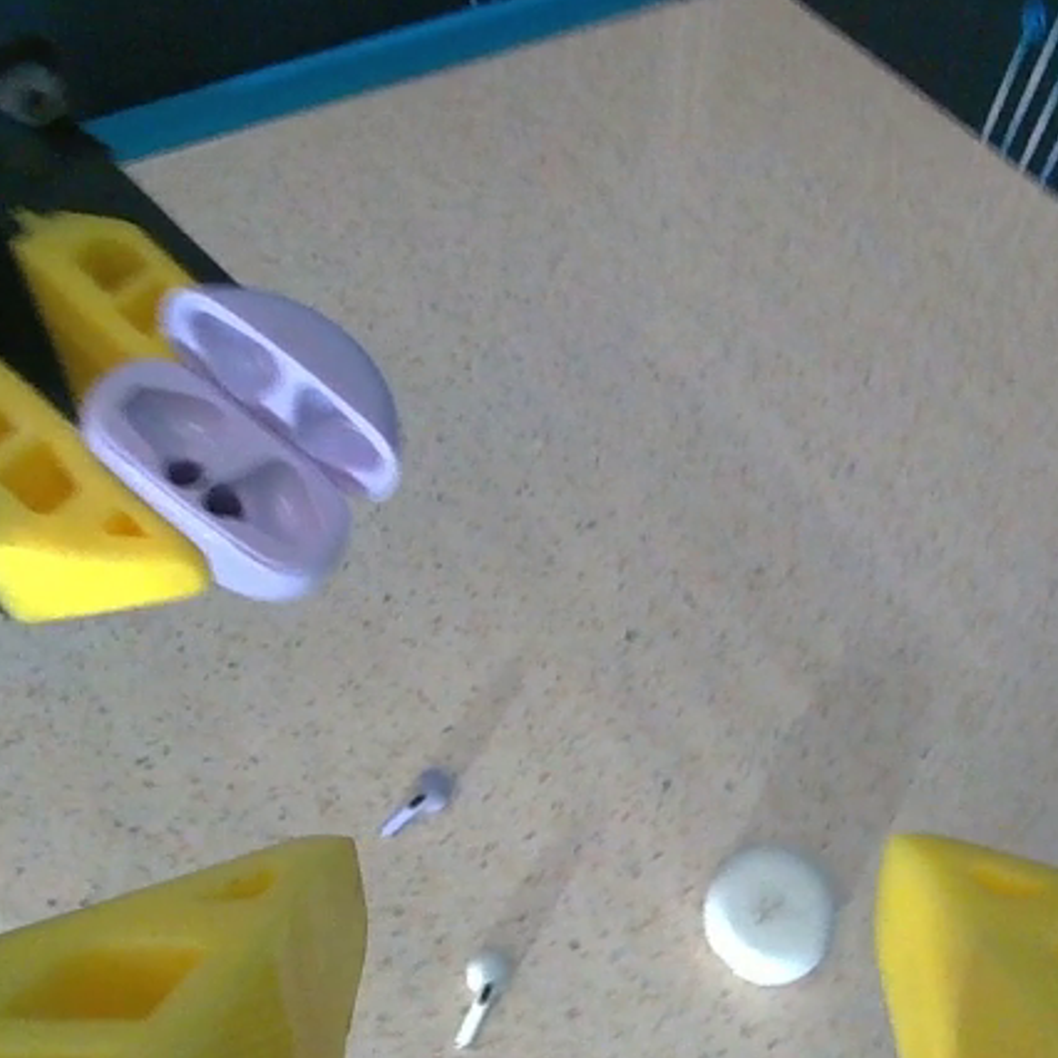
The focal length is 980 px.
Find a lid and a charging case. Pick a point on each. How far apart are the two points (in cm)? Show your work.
Lid: at (284, 361), depth ≈ 16.0 cm
Charging case: at (244, 438), depth ≈ 16.6 cm
Offset across the image ≈ 1.5 cm
Depth offset = 16.6 - 16.0 = 0.6 cm
Total distance = sqrt(offset across the image^2 + depth offset^2) = sqrt(1.5^2 + 0.6^2) = 1.6 cm
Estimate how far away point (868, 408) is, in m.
0.54
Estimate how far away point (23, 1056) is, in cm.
5.8
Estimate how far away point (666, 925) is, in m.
0.38
